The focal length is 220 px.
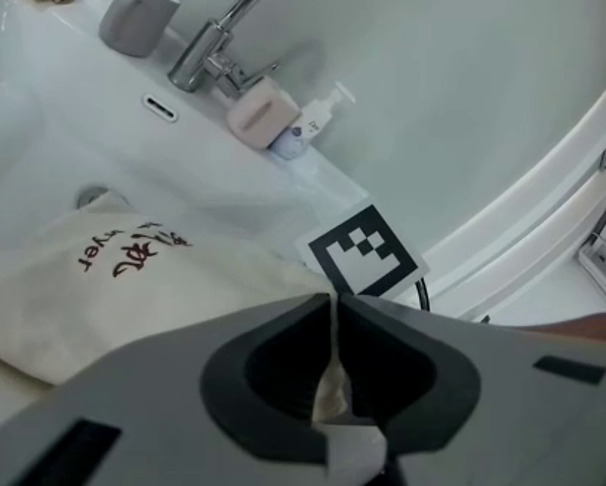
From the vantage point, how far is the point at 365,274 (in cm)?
13.2

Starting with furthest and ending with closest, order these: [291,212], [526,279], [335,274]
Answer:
[526,279] → [291,212] → [335,274]

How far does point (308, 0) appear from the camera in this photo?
0.293 meters

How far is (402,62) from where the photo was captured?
1.350ft

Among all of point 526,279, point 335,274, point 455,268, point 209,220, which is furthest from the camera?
point 526,279

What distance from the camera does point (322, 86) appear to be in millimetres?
450

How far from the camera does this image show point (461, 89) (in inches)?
18.62

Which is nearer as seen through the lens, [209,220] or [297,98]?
[209,220]

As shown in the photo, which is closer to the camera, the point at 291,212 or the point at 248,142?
the point at 248,142

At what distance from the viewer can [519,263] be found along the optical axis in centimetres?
153.2

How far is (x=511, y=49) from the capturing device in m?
0.354

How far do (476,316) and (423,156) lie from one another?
261.9 centimetres

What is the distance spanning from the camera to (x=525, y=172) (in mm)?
841

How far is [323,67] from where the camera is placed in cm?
41.3

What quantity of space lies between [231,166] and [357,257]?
274 millimetres

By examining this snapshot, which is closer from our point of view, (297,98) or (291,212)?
(291,212)

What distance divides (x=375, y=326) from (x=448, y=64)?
721 mm

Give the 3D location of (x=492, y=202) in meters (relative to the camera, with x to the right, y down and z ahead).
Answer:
(1.055, -0.175, 0.979)

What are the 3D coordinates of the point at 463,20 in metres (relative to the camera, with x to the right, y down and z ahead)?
(0.424, -0.574, 0.308)

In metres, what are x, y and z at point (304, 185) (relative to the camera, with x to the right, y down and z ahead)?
(0.002, -0.113, 0.436)

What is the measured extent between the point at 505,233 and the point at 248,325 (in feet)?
4.494

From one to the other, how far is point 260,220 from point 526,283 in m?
3.147

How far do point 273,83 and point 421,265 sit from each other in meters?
0.308
